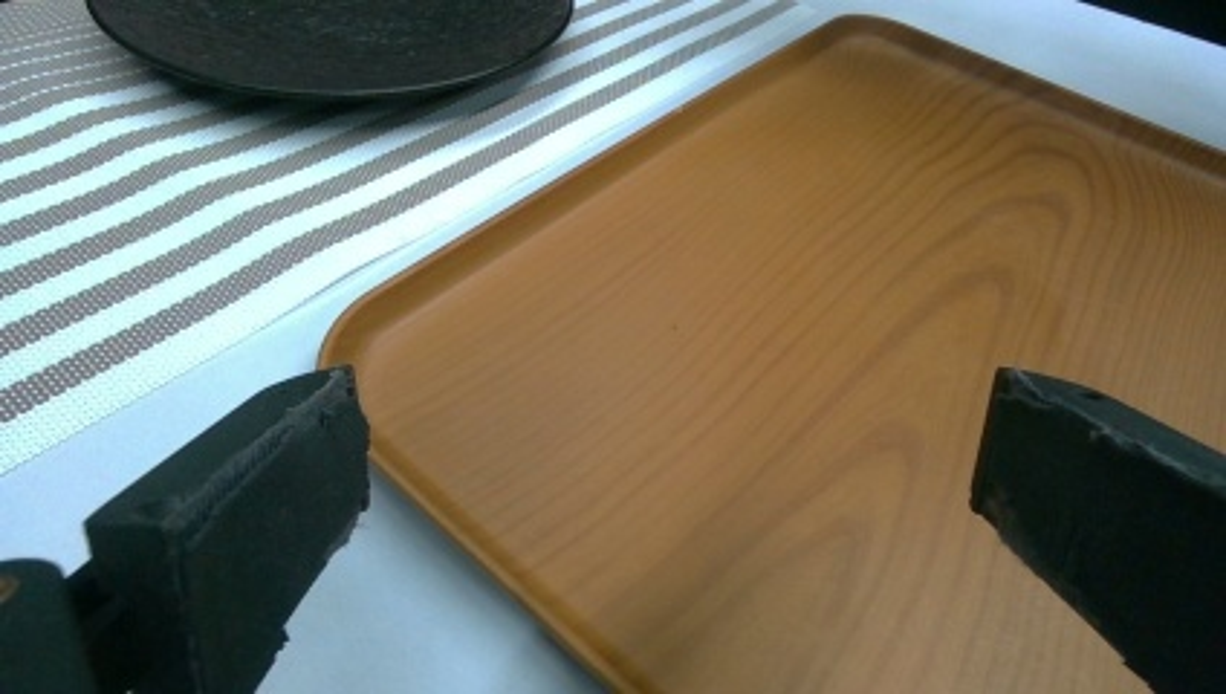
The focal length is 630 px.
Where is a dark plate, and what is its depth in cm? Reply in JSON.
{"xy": [354, 50], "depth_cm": 28.1}
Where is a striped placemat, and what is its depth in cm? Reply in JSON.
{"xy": [198, 200], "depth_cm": 21.9}
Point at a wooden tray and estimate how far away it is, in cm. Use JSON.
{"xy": [675, 371], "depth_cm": 19.2}
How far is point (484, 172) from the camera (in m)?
0.249
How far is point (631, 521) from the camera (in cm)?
15.9
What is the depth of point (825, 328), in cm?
21.0
